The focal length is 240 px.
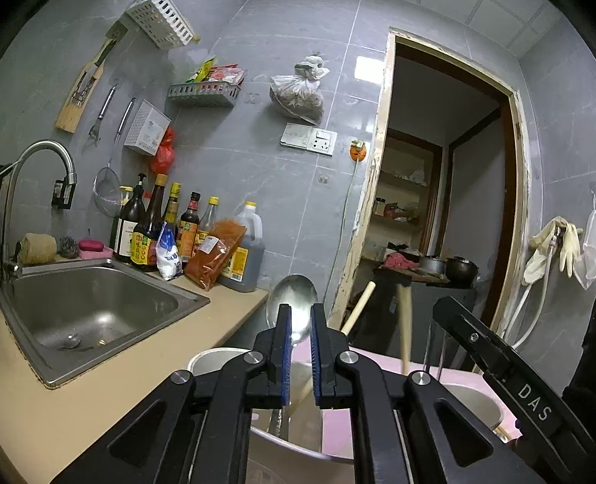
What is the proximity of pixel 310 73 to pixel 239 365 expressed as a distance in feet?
2.689

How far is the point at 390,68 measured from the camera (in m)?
0.698

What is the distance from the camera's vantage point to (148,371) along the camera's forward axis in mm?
204

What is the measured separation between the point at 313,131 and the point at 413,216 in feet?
5.227

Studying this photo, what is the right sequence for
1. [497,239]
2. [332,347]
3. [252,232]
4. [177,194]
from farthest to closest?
[497,239] > [177,194] > [252,232] > [332,347]

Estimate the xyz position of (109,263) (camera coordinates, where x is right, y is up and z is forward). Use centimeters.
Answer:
(-51.3, -5.4, 49.5)

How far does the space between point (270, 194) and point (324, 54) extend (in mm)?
617

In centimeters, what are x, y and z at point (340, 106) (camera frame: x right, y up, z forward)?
(14.5, 46.4, 70.6)

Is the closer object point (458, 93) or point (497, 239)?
point (497, 239)

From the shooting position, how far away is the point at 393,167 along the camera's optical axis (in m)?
1.993

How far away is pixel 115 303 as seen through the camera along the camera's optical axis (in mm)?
470

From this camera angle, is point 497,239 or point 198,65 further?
point 497,239

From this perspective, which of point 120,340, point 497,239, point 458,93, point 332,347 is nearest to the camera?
point 332,347

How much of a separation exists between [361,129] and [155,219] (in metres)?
0.686

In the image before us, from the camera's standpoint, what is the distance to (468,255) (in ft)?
4.078

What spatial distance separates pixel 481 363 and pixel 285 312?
105 millimetres

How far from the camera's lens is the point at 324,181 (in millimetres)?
713

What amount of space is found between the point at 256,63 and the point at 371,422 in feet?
3.395

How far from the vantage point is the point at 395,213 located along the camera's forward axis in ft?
6.450

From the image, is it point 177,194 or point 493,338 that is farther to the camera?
point 177,194

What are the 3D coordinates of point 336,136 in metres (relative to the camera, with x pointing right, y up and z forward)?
(0.122, 0.338, 0.704)

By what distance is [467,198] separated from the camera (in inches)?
54.12

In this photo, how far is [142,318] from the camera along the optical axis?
1.530 feet
